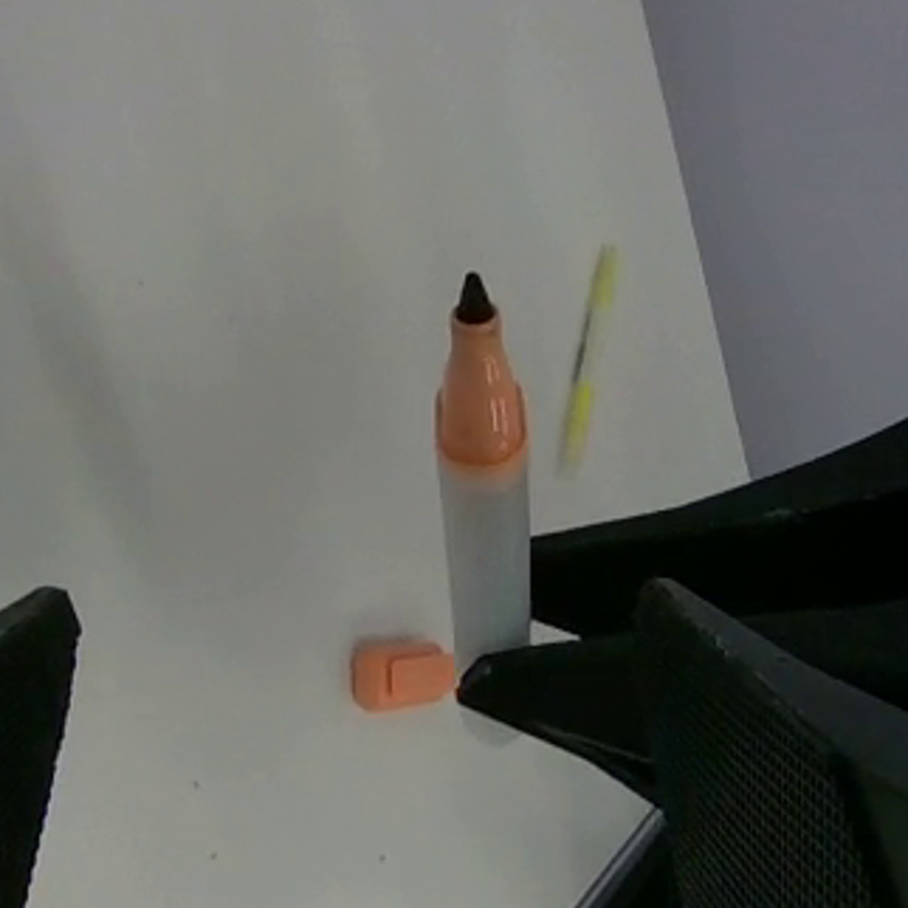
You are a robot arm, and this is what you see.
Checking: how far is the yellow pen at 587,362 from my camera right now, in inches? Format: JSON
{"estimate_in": 22.3}
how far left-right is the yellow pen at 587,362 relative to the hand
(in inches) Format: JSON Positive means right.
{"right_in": 4.8}
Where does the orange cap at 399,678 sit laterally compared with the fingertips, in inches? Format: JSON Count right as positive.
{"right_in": 0.7}
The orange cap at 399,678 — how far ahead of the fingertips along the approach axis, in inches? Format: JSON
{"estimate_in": 4.6}
